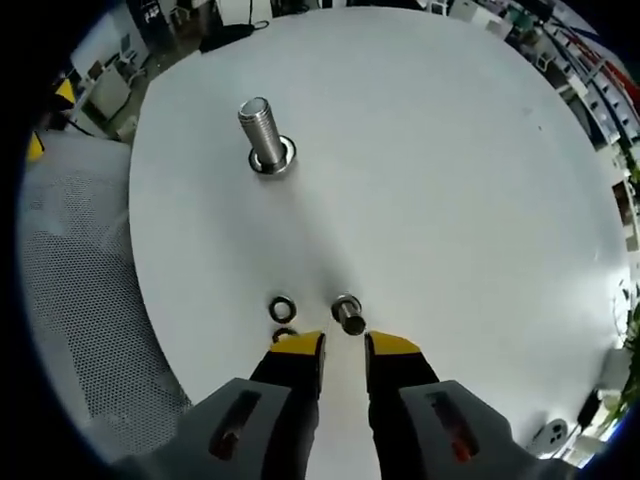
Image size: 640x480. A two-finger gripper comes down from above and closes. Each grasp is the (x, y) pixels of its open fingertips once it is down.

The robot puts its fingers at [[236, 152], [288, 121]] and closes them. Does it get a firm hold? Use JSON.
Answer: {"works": true}

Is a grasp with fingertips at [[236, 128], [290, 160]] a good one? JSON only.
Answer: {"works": true}

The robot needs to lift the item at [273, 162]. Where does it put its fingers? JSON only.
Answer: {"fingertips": [[227, 155], [303, 124]]}

